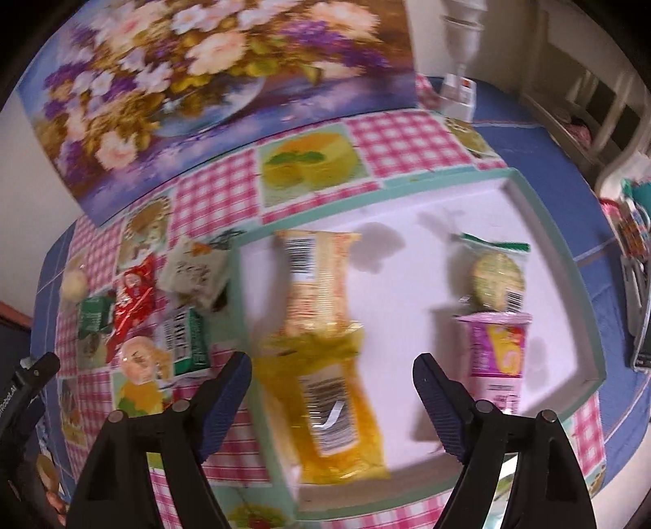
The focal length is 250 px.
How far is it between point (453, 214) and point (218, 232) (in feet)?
0.788

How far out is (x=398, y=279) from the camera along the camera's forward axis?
19.8cm

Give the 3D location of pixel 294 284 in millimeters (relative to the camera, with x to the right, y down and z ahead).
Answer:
(-23, -1, 162)

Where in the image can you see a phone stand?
(639, 301)

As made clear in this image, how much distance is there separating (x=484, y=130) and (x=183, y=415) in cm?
41.5

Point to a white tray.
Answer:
(541, 228)

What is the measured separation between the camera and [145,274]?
0.218 m

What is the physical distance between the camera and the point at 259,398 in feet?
0.531

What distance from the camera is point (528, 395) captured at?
0.146 m

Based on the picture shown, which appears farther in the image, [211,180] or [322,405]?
[211,180]

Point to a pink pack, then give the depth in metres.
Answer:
(499, 354), 0.131 metres

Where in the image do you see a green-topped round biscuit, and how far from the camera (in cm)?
[494,277], 16.3 cm

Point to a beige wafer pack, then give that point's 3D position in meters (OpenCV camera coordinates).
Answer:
(317, 281), at (-0.008, -0.003, 0.163)

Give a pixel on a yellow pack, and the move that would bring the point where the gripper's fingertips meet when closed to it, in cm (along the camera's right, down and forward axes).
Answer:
[338, 415], offset (0.4, 3.4, -0.5)

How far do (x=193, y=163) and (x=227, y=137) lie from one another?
0.214 feet

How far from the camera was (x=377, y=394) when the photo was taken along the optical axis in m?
0.171

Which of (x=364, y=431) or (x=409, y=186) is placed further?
(x=409, y=186)

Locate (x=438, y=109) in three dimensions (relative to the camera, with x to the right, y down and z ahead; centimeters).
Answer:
(15.9, -25.9, 27.3)

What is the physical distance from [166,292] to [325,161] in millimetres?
231

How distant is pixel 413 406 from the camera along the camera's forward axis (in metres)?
0.163

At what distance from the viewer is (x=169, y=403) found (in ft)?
0.629

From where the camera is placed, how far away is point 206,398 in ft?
0.241

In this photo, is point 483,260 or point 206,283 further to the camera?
point 206,283
